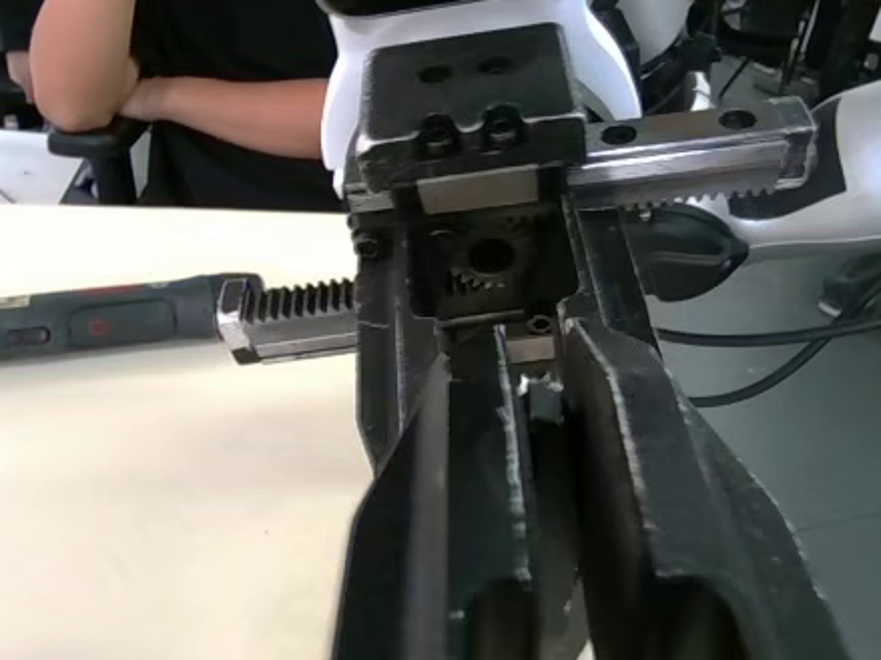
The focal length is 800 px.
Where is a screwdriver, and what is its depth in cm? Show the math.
Location: (75, 321)
Endpoints: (102, 290), (108, 348)
Span in pixels = sqrt((108 - 102)**2 + (348 - 290)**2) = 58 px
Physical span ~ 3.3 cm
Depth = focal length * physical span / span in pixels = 800 * 3.3 / 58 = 45.5 cm
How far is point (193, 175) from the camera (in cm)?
99.4
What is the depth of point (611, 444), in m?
0.07
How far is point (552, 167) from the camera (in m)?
0.13
